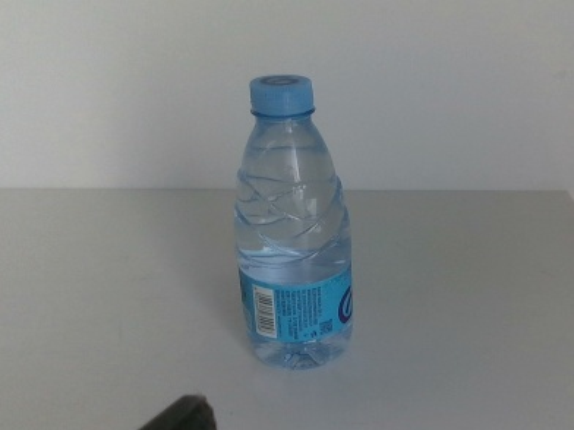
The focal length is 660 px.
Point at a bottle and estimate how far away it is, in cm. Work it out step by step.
Position in the image: (290, 211)
Endpoints: (280, 75), (303, 368)
Size in pixels = sqrt((303 - 280)^2 + (368 - 75)^2) = 294 px
True size: about 16.6 cm
Depth = focal length * true size / size in pixels = 660 * 16.6 / 294 = 37.3 cm
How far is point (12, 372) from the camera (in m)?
0.401
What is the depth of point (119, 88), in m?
0.601
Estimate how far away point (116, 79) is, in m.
0.596
